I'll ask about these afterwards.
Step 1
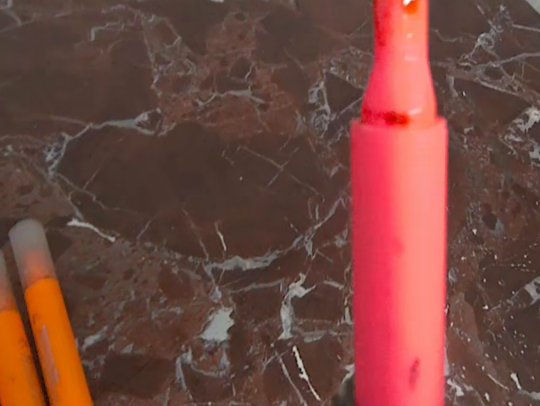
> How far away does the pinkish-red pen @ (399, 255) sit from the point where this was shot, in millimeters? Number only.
77
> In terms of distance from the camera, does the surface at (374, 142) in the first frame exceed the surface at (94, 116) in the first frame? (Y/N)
N.
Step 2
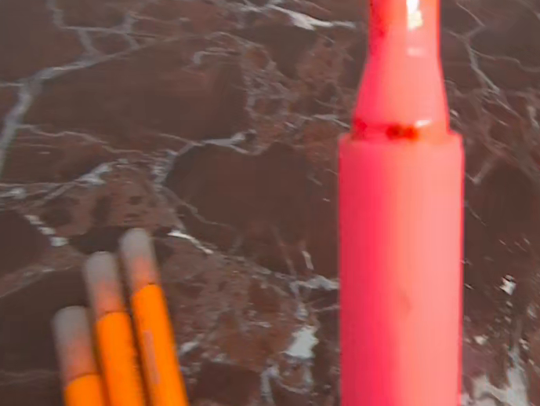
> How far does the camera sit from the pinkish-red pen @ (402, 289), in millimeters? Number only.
59
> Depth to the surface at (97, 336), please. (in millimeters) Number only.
306
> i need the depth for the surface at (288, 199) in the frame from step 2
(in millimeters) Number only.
381
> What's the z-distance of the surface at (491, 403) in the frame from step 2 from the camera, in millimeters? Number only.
317
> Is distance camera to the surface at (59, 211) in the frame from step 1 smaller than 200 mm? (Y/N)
N.
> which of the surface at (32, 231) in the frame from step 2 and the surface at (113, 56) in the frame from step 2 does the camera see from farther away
surface at (113, 56) in the frame from step 2
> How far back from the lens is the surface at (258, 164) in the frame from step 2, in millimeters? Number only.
394
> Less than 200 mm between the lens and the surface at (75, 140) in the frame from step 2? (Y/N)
N.
